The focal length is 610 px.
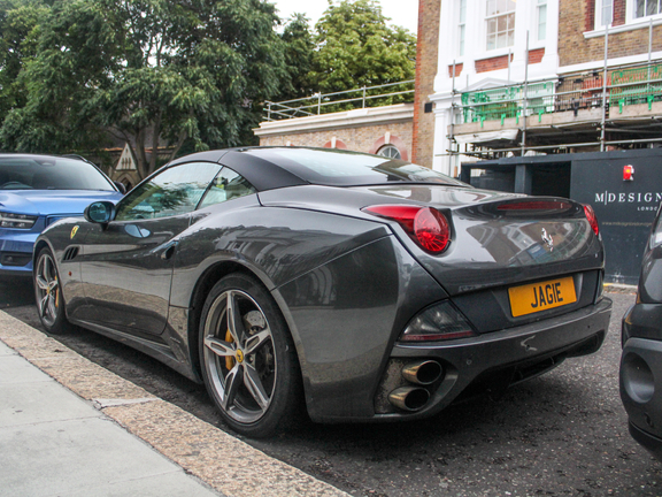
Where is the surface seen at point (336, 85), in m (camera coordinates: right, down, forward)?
(0.27, -8.69, 32.44)

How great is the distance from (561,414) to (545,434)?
12.2 inches

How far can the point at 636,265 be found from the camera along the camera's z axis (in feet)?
29.9

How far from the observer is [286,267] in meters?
2.53

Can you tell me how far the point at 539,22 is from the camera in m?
16.6

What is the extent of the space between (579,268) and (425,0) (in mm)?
18061

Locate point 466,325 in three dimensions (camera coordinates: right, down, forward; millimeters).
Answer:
(515, 292, 2317)

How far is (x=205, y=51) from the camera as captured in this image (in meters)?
24.6

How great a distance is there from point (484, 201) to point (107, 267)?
245 cm

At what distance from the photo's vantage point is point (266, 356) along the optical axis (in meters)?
2.79

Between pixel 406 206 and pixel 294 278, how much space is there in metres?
0.54

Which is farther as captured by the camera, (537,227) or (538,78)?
(538,78)

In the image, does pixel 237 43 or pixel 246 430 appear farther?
pixel 237 43

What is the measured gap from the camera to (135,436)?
2532 mm

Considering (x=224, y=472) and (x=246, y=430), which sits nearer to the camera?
(x=224, y=472)

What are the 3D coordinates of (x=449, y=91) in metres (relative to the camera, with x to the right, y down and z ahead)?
(3.60, -4.75, 18.40)

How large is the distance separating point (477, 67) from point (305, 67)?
16.6 m

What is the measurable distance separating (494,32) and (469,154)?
6257 mm

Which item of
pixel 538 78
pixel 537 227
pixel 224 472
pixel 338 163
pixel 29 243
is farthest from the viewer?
pixel 538 78

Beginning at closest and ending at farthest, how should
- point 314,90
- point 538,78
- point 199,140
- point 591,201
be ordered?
point 591,201 → point 538,78 → point 199,140 → point 314,90

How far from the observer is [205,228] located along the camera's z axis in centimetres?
302

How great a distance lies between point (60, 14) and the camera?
81.2 ft

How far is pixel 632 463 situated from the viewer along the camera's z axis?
2.50 m
